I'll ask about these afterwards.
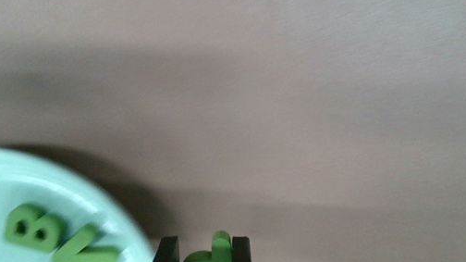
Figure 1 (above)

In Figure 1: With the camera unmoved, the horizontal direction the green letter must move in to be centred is right.
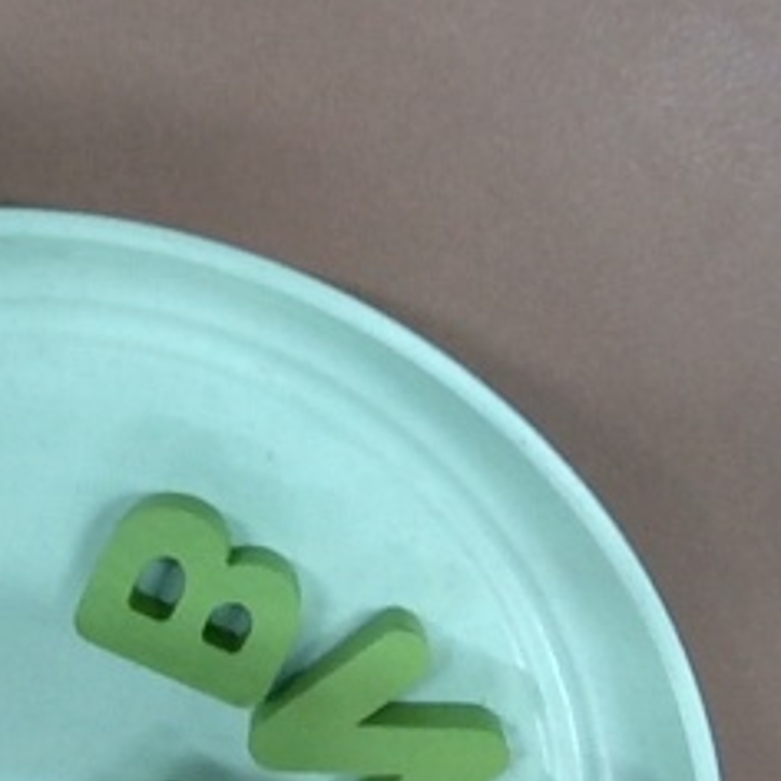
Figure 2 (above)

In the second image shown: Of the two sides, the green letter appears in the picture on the left.
